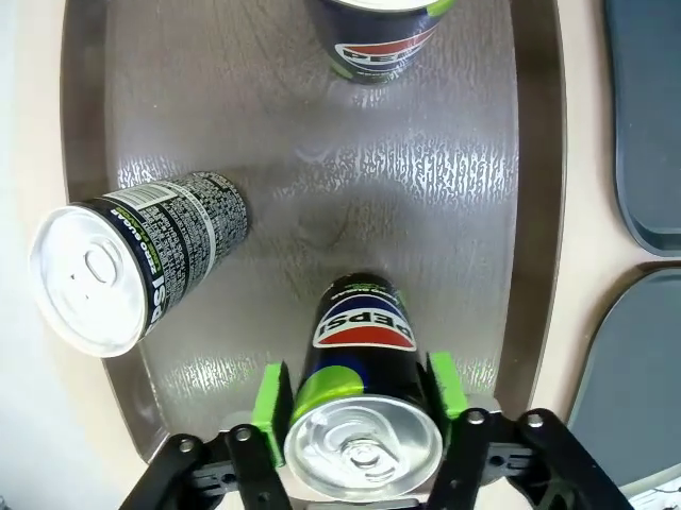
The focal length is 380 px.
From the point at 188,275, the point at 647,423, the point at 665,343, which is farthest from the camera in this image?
the point at 647,423

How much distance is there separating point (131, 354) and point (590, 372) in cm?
33.7

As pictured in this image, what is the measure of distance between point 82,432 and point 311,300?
0.283m

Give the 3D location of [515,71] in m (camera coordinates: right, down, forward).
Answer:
(0.093, -0.113, 0.179)

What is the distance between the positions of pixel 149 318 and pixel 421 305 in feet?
0.524

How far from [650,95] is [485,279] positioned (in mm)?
173

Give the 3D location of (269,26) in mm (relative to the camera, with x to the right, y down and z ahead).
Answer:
(-42, -135, 176)

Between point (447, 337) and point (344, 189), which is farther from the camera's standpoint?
point (447, 337)

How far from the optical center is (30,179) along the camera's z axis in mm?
206

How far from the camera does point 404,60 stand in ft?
0.454

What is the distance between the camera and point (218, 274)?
0.225 meters

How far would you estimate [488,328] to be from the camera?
0.231 metres

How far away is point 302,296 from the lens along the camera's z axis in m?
0.228

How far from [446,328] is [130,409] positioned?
23.5cm

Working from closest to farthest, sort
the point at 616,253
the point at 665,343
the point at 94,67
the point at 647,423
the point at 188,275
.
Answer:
the point at 188,275, the point at 94,67, the point at 616,253, the point at 665,343, the point at 647,423

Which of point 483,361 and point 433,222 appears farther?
point 483,361

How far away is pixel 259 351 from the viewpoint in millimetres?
242

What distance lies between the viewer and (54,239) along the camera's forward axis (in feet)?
0.317

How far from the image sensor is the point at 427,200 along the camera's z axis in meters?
0.206

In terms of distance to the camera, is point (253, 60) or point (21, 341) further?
point (21, 341)

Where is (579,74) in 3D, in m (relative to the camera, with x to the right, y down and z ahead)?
(0.138, -0.119, 0.178)

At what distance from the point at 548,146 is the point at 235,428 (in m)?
0.199

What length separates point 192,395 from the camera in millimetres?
258
